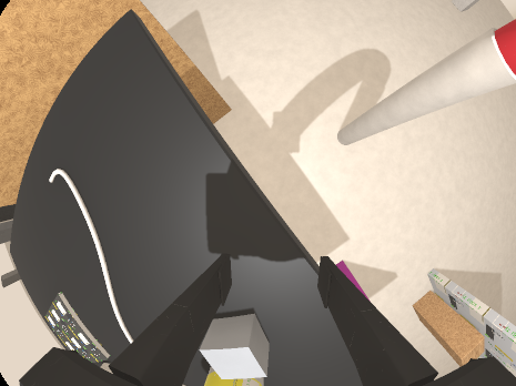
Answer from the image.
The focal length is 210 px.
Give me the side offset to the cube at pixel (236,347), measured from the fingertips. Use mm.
left 30
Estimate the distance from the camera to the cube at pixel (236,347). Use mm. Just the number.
126
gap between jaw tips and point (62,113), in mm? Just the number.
322
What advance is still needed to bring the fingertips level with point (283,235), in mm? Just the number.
30
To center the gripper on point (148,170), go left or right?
left
